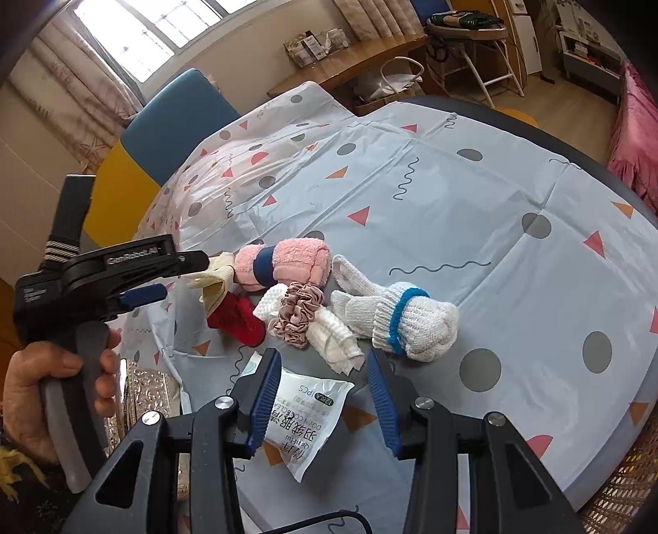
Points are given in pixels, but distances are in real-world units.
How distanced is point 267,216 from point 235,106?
946 millimetres

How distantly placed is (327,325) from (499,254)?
6.06 inches

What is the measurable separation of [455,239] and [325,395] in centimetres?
16.9

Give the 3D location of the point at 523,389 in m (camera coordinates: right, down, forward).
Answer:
(0.135, 0.069, 0.120)

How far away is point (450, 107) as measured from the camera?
0.28 metres

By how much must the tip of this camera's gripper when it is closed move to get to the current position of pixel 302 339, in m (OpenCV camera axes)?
(-0.018, 0.007, 0.074)

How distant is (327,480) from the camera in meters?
0.16

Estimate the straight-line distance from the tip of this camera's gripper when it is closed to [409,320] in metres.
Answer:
0.05

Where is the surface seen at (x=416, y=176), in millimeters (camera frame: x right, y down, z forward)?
(106, -126, 253)

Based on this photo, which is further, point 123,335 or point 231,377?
point 123,335

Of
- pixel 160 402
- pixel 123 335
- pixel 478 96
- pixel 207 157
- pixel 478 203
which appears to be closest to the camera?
pixel 478 203

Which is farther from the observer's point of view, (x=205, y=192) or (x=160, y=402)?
(x=205, y=192)

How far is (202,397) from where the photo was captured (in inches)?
10.39

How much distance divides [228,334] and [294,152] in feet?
1.13

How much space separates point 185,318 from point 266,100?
109.1cm

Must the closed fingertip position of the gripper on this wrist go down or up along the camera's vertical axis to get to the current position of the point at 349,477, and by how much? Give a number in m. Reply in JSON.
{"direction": "down", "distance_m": 0.107}

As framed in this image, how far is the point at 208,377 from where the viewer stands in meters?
0.28

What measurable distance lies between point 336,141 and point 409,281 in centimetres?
28.1

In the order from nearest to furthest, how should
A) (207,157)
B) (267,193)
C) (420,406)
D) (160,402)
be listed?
(420,406), (160,402), (267,193), (207,157)

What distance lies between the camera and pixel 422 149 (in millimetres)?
265

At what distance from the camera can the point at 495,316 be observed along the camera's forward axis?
6.07 inches

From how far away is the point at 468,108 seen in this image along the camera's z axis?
26.3 centimetres

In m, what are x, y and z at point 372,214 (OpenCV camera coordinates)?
(0.053, -0.078, 0.259)

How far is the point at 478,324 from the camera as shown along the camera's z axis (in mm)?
159

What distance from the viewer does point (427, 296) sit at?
6.40 inches

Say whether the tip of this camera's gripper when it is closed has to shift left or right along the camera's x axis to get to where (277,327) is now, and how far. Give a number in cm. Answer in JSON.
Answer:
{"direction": "left", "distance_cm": 3.9}

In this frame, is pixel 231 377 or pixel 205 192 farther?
pixel 205 192
